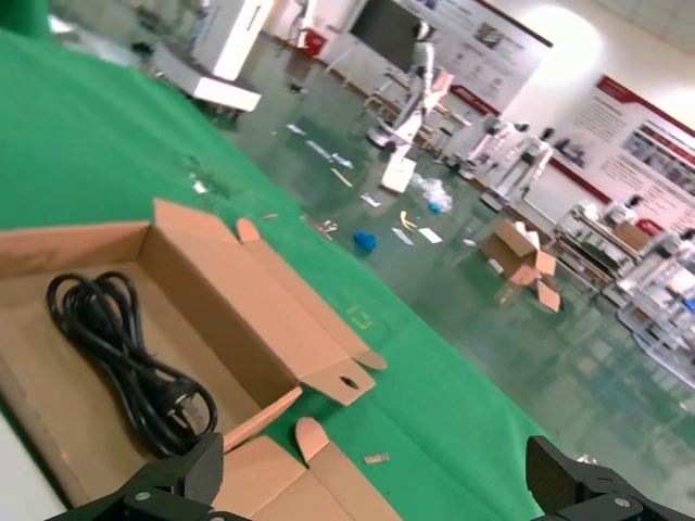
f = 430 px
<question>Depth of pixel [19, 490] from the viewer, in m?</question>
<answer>around 0.256 m</answer>
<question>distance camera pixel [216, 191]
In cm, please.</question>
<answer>around 70.3 cm</answer>
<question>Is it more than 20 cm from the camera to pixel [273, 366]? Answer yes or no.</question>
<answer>yes</answer>
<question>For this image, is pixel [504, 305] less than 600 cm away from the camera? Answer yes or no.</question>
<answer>yes</answer>
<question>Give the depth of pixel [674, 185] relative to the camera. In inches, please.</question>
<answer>around 229.2 in</answer>
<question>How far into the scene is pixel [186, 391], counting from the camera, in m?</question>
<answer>around 0.333 m</answer>
